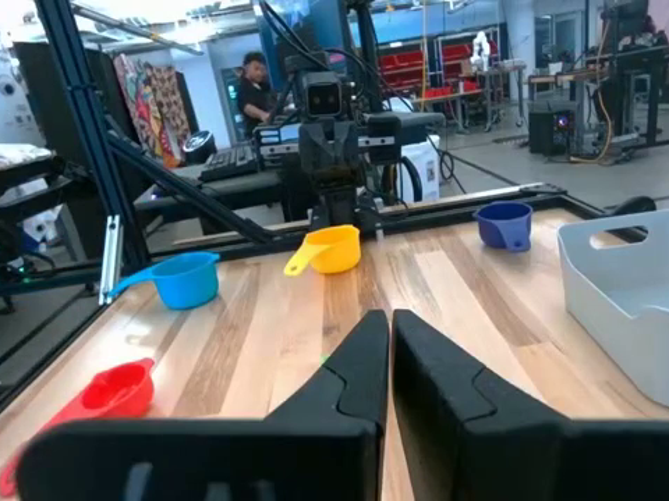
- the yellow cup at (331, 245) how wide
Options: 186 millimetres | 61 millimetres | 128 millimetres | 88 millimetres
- 88 millimetres
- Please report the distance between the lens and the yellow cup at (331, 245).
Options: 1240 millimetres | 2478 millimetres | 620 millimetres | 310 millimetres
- 620 millimetres
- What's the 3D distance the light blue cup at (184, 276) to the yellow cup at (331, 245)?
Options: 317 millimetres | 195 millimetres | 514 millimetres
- 195 millimetres
